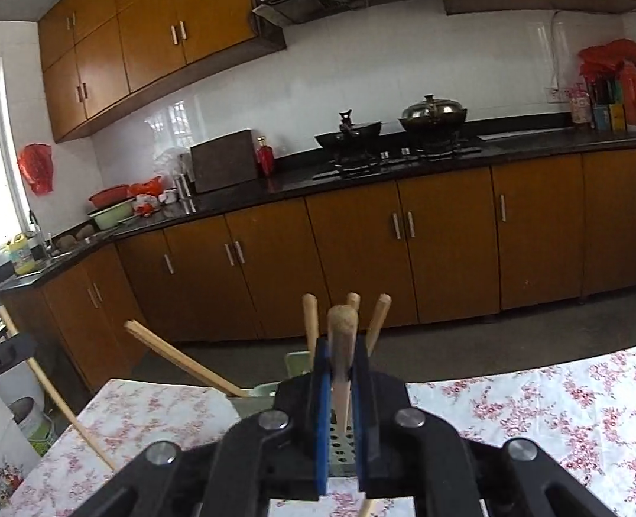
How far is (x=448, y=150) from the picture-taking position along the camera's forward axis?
55.70 inches

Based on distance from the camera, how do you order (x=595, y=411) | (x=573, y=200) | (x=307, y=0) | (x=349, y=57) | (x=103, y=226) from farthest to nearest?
(x=103, y=226), (x=349, y=57), (x=307, y=0), (x=573, y=200), (x=595, y=411)

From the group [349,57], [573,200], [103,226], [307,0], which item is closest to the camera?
[573,200]

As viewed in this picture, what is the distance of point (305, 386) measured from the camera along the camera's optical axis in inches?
3.73

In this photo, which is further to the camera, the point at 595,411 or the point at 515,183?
the point at 515,183

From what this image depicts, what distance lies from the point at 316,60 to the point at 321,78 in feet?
0.358

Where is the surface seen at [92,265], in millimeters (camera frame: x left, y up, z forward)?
(1168, -33, 1621)

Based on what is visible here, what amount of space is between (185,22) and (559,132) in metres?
1.908

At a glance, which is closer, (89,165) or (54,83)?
(54,83)

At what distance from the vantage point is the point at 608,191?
1.126 m

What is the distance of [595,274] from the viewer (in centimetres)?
127.8

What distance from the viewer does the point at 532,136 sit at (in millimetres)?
1420

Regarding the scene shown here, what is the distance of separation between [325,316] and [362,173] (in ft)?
2.183

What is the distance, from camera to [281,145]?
194.9 centimetres

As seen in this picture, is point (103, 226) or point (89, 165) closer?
point (103, 226)

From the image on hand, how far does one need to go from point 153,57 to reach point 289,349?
1658 millimetres

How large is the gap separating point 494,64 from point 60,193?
270.7 cm

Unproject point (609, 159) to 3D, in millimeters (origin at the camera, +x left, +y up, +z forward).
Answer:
(-1168, 406, 1077)

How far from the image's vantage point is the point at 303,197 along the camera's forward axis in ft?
4.753

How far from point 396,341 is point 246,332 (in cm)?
74.2

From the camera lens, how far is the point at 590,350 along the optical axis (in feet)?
3.640

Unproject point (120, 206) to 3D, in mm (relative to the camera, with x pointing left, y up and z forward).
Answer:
(1255, 329, 2046)

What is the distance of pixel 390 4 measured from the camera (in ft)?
4.999
